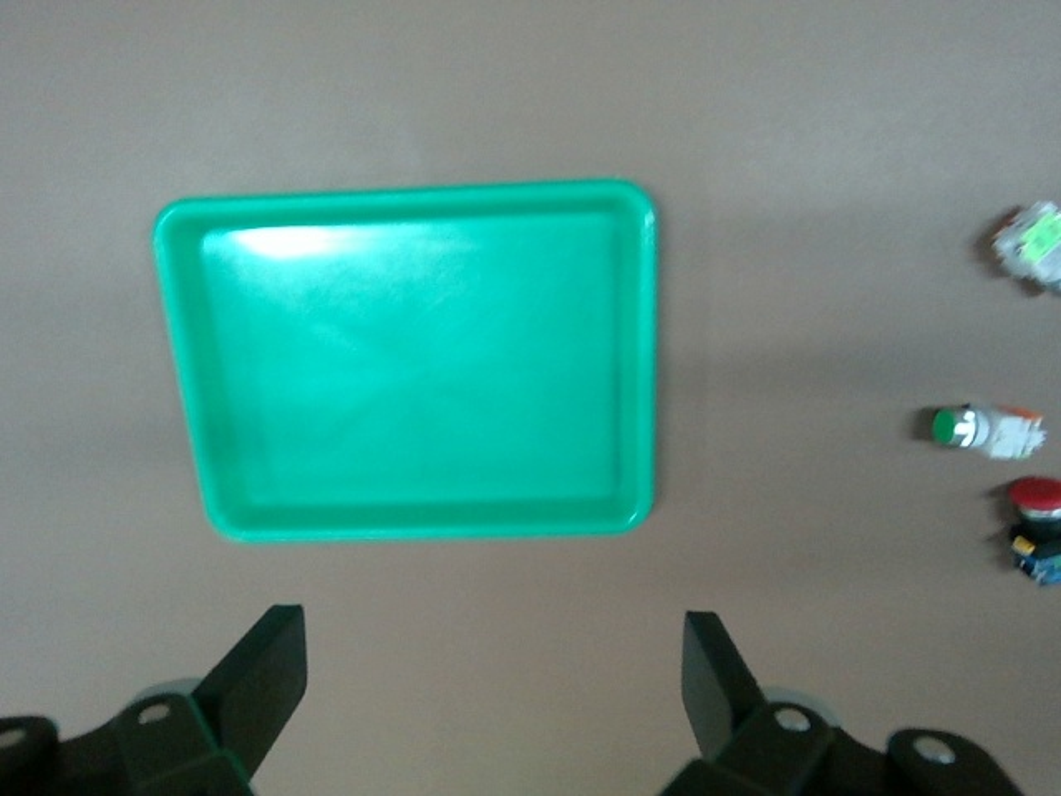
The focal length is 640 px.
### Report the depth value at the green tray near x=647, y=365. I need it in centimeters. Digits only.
44.6

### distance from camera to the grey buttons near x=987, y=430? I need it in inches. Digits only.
17.9

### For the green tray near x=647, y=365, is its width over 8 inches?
yes

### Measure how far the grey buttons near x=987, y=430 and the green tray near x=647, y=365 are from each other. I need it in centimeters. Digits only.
24.9

